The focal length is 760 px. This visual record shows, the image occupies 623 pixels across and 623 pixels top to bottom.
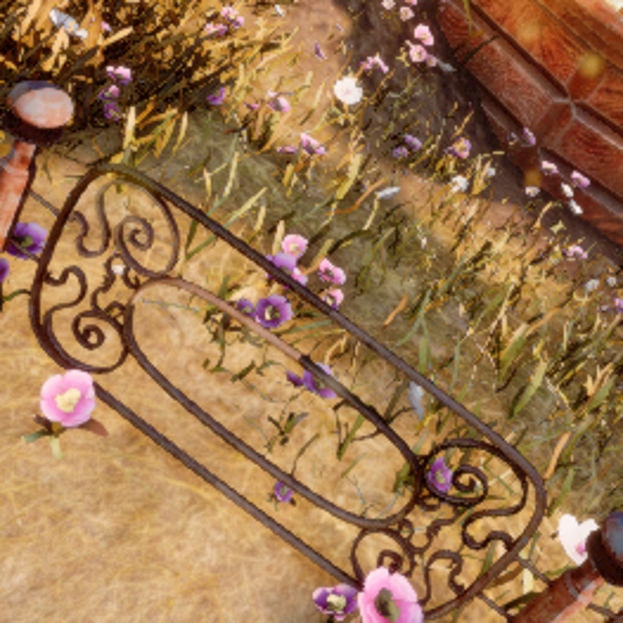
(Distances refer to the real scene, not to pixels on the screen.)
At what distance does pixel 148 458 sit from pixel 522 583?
1504 millimetres

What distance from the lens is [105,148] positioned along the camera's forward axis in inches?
147

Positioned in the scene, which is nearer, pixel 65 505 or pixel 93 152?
pixel 65 505

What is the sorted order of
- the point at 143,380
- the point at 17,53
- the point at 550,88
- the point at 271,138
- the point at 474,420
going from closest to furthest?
the point at 474,420, the point at 143,380, the point at 17,53, the point at 271,138, the point at 550,88

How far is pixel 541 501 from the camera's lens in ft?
6.81

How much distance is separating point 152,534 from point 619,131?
5.33 meters

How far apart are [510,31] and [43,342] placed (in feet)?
17.8

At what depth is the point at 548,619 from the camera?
87.3 inches

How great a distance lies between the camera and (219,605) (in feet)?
8.34

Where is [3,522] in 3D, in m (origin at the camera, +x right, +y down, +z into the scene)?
(-0.83, 0.55, 2.45)

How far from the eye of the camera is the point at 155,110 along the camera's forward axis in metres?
3.86

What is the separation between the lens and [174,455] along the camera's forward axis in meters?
2.63

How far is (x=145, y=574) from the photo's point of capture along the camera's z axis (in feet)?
8.26

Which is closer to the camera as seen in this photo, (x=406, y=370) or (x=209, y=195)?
(x=406, y=370)

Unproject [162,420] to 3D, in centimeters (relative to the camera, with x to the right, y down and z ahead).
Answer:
(-49, 35, 289)

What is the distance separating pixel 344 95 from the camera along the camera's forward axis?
528 cm

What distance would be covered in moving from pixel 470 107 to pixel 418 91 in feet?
1.62

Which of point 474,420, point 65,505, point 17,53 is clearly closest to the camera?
point 474,420

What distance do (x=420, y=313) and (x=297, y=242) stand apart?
72 centimetres

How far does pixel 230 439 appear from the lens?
8.16 ft

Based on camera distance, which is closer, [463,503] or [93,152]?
[463,503]

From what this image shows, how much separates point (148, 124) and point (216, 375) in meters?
1.59

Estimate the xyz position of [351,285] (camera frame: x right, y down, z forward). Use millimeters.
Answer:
(239, -162, 4081)
